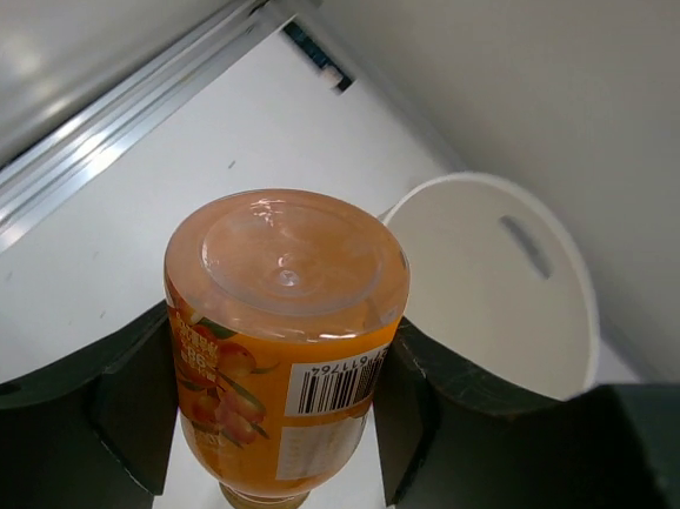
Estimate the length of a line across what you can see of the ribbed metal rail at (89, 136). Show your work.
Real span ≈ 6.7 cm
Edge pixels: (73, 116), (111, 163)
Apparent span = √((111 − 73)² + (163 − 116)²) = 60 px
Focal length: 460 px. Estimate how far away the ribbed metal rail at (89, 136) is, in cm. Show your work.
Depth = focal length × real span ÷ apparent span = 460 × 6.7 ÷ 60 = 51.4 cm
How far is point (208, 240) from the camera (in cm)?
11.5
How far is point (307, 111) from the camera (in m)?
0.567
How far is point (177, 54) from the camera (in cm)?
53.9
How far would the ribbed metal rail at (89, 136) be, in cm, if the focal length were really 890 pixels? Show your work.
Depth = focal length × real span ÷ apparent span = 890 × 6.7 ÷ 60 = 99.4 cm
